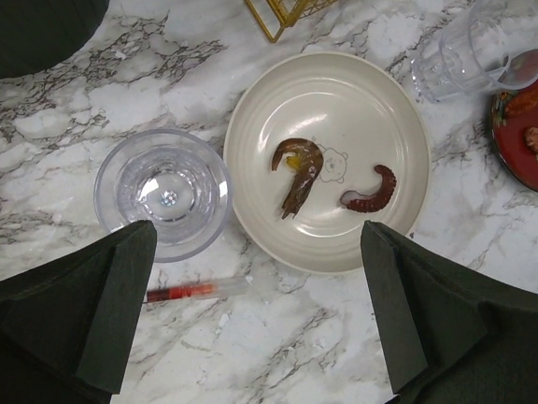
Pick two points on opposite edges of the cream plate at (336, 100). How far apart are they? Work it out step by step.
Real size ~ 19.6 cm
Edges: (240, 222), (408, 99)
Size in the image = sqrt((408 - 240)**2 + (222 - 99)**2) = 208 px
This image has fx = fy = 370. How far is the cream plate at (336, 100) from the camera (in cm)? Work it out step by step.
Distance = focal length * real size / size in the image = 370 * 19.6 / 208 = 34.9 cm
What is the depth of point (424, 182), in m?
0.35
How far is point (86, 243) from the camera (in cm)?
29.8
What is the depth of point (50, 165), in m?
0.29
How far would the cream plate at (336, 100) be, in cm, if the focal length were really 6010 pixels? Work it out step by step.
Distance = focal length * real size / size in the image = 6010 * 19.6 / 208 = 566.3 cm
